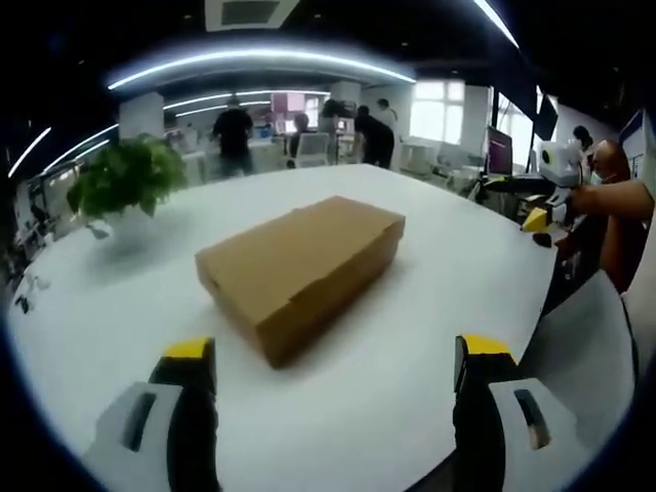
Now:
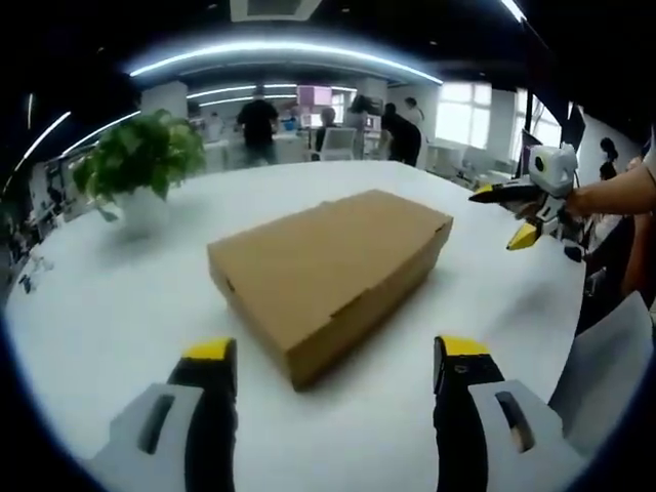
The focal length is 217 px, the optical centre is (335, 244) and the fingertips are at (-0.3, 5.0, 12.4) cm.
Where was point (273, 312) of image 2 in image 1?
[246, 299]
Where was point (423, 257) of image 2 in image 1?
[374, 252]
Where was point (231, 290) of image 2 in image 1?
[216, 287]
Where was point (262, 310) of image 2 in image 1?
[238, 299]
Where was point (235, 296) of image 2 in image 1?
[218, 292]
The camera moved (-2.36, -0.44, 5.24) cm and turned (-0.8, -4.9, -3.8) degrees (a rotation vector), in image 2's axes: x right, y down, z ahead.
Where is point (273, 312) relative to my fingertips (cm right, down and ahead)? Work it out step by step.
Match in image 1: (246, 299)
Lens distortion: small
With the camera's turn undone = (246, 299) rotated by (0.8, 4.9, 3.8) degrees = (264, 289)
Disparity in y = 289 - 312 = -23 px
Pixels from centre = 289 - 244 = 45 px
Depth = (focal length · move down - pixels from centre · move ahead) / disparity = (217 · (-0.44) - 45 · 5.24) / (-23) = (-95.48 - 235.8) / (-23) = -331.28 / (-23) = 14.4 cm
Right of the camera ≈ -4.4 cm
Down from the camera ≈ 4.8 cm
From the fingertips = (right, down, depth) - fingertips = (-4.4, 4.8, 14.4) - (-0.3, 5.0, 12.4) = (-4.1, -0.2, 2.0) cm
Would the fingertips close on that exact spot? no
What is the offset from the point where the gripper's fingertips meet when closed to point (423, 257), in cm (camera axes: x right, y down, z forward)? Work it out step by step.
Match in image 1: (374, 252)
Lens distortion: too large to triangulate
Depth ≈ 24.7 cm
Right of the camera ≈ 10.6 cm
Down from the camera ≈ 1.6 cm
From the fingertips = (right, down, depth) - fingertips = (10.6, 1.6, 24.7) - (-0.3, 5.0, 12.4) = (10.9, -3.4, 12.3) cm
Would the fingertips close on that exact spot? no
